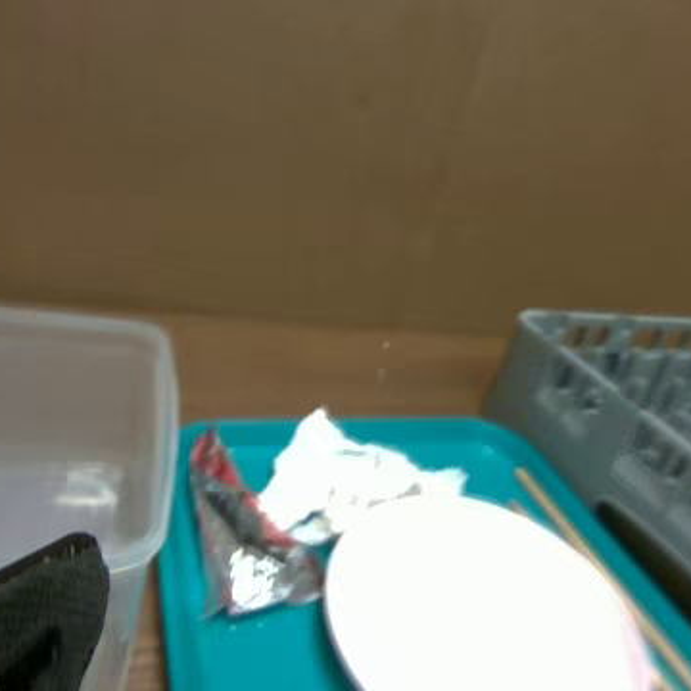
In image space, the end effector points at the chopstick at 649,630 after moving down.
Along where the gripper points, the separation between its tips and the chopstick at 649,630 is eight inches.
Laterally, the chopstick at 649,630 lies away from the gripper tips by six inches right.
